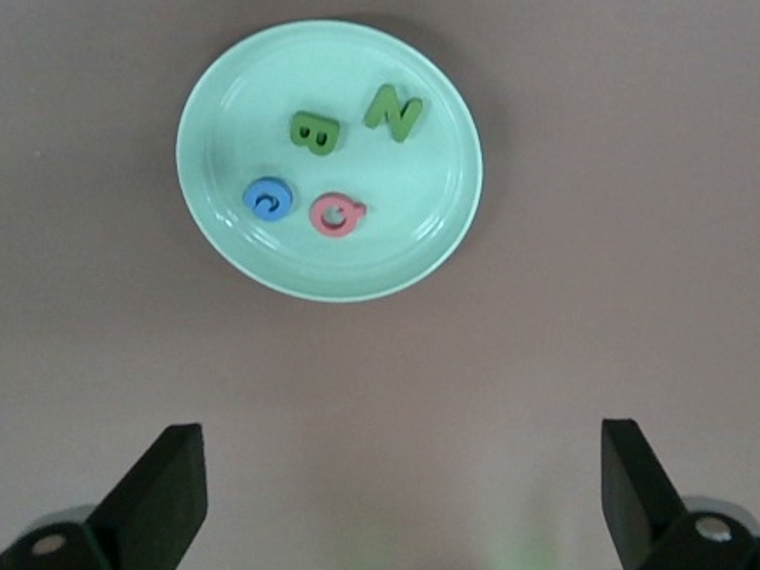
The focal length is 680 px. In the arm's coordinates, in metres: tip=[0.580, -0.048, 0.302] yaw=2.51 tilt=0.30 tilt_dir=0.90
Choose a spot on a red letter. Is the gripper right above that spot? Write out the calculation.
Red letter: at (338, 216)
Where the gripper would land: (430, 95)
Offset right in the picture ≈ -0.066 m
Offset up in the picture ≈ -0.087 m
Picture right, in the arm's axes = (cos(yaw), sin(yaw)) = (cos(2.51), sin(2.51)) = (-0.807, 0.590)
Picture up, in the arm's axes = (-sin(yaw), cos(yaw)) = (-0.590, -0.807)
Move = offset right * picture right + offset up * picture up = -0.066 * (-0.807, 0.590) + (-0.087) * (-0.590, -0.807) = (0.105, 0.031) m
New position = tip + move = (0.580, -0.048) + (0.105, 0.031) = (0.685, -0.017) m
Distance to move = sqrt(0.105^2 + 0.031^2) = 0.109 m
Lined up (within 0.02 m)? 0.109 >= 0.02, so no
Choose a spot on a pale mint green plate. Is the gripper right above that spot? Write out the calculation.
Pale mint green plate: at (226, 115)
Where the gripper would land: (430, 95)
Offset right in the picture ≈ -0.134 m
Offset up in the picture ≈ -0.012 m
Picture right, in the arm's axes = (cos(yaw), sin(yaw)) = (cos(2.51), sin(2.51)) = (-0.807, 0.590)
Picture up, in the arm's axes = (-sin(yaw), cos(yaw)) = (-0.590, -0.807)
Move = offset right * picture right + offset up * picture up = -0.134 * (-0.807, 0.590) + (-0.012) * (-0.590, -0.807) = (0.115, -0.069) m
New position = tip + move = (0.580, -0.048) + (0.115, -0.069) = (0.695, -0.117) m
Distance to move = sqrt(0.115^2 + (-0.069)^2) = 0.134 m
Lined up (within 0.02 m)? 0.134 >= 0.02, so no
